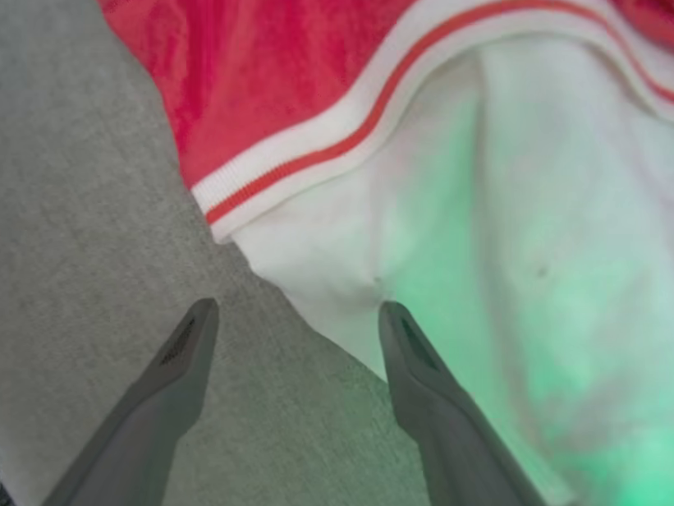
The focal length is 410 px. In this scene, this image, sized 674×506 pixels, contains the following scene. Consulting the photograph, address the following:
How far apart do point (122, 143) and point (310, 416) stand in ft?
0.365

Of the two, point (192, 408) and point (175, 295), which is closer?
point (192, 408)

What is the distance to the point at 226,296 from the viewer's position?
132mm

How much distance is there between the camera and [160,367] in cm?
8.2

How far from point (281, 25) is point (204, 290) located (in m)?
0.086

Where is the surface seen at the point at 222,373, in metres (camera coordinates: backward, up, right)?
(-0.136, -0.041, -0.039)

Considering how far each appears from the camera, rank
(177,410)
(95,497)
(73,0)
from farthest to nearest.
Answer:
1. (73,0)
2. (177,410)
3. (95,497)

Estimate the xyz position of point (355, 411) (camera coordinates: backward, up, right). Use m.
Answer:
(-0.144, -0.055, 0.006)

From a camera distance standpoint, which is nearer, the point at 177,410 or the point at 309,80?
the point at 177,410

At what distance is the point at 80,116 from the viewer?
0.396ft

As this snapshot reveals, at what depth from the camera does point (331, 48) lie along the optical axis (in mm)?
117

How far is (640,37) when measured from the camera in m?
0.118

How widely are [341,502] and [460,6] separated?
0.521ft

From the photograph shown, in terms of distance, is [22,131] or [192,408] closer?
[192,408]

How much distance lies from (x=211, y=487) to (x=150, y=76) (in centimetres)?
13.8

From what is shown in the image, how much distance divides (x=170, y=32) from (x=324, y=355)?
11.3 centimetres

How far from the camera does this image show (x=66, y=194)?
0.404 feet

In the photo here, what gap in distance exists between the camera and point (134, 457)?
0.065 metres

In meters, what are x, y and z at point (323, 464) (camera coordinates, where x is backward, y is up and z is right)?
(-0.144, -0.074, -0.005)

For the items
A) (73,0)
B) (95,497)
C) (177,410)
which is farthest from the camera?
(73,0)

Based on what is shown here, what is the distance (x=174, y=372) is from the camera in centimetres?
8.2

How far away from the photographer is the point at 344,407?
14.3cm
